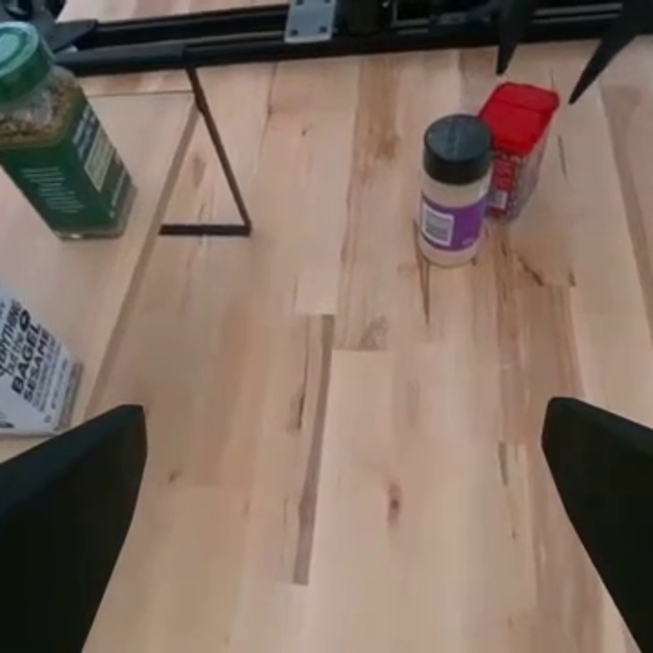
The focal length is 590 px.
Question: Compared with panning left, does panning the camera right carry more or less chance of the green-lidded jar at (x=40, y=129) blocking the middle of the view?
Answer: less

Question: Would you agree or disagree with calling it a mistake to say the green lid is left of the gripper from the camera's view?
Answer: disagree

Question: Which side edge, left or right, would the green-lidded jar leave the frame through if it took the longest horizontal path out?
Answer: right

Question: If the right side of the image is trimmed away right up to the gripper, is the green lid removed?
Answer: no

